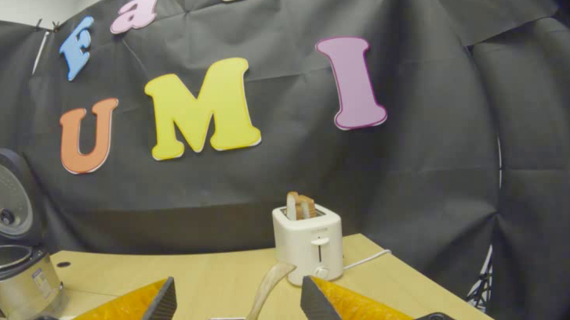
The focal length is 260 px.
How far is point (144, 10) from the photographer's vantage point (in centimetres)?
75.7

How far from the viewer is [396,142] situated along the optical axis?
2.322ft

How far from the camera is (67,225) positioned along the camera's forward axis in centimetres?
72.0

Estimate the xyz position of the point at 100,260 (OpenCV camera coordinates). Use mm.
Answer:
(-606, 375, 635)

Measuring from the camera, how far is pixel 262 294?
0.257 meters

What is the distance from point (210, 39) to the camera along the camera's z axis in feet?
2.425

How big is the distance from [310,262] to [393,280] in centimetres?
19.6

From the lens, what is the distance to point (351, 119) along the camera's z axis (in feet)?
2.298

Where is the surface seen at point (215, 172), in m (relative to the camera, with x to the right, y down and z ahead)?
(-0.198, 0.038, 0.718)

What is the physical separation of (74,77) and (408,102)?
4.132ft

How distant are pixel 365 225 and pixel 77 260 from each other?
990 millimetres

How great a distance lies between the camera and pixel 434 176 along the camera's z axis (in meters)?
0.701

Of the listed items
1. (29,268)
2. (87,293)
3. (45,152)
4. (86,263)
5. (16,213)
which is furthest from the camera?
(45,152)

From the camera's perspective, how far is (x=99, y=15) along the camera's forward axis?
77.9cm

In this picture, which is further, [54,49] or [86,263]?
[54,49]

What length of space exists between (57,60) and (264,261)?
53.38 inches

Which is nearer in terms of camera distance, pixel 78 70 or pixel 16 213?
pixel 16 213

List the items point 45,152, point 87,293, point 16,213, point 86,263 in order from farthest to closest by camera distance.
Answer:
point 45,152 → point 86,263 → point 87,293 → point 16,213

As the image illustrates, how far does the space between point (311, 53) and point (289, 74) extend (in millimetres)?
105

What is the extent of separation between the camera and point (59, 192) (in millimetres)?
724

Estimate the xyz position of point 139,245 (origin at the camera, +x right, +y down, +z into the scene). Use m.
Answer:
(-0.475, 0.319, 0.714)

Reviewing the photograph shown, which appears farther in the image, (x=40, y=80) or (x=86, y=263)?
(x=40, y=80)

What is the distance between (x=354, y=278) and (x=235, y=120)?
0.558m
